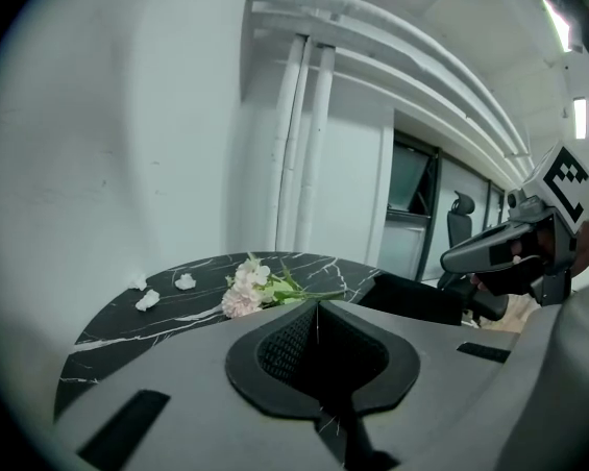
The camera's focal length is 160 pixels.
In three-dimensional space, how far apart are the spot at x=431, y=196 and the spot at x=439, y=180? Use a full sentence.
Taking depth into account, the spot at x=431, y=196 and the spot at x=439, y=180 are 21.4 centimetres apart.

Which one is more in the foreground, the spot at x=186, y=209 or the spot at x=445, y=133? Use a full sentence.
Weighing the spot at x=186, y=209 against the spot at x=445, y=133 for camera distance, the nearer is the spot at x=186, y=209.

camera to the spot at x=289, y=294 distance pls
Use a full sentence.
The spot at x=289, y=294 has a depth from the camera of 29.7 centimetres.

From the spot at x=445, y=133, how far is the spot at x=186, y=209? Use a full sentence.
The estimated distance from the spot at x=186, y=209 to the spot at x=445, y=133 is 212.3 centimetres.

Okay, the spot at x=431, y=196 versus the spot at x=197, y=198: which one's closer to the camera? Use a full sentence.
Of the spot at x=197, y=198 and the spot at x=431, y=196, the one nearer the lens is the spot at x=197, y=198.

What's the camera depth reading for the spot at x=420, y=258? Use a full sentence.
From where the picture was taken, the spot at x=420, y=258 is about 155.1 centimetres away.

